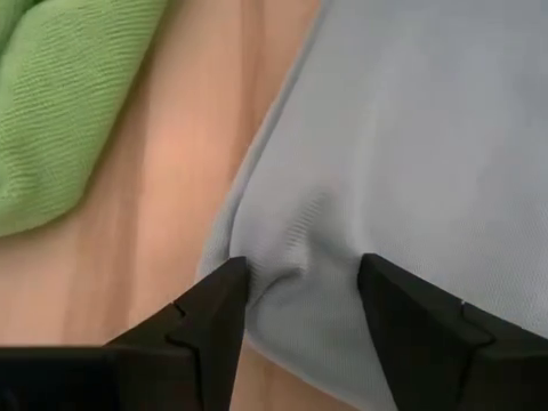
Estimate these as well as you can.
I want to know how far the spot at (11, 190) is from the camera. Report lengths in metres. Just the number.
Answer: 0.113
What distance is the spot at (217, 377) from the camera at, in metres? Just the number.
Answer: 0.070
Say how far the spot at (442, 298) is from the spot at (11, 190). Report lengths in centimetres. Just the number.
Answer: 12.4
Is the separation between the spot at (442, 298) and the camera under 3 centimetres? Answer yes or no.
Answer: no
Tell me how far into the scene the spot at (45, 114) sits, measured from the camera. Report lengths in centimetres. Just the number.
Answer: 11.4
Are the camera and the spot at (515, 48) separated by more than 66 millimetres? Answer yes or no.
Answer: yes
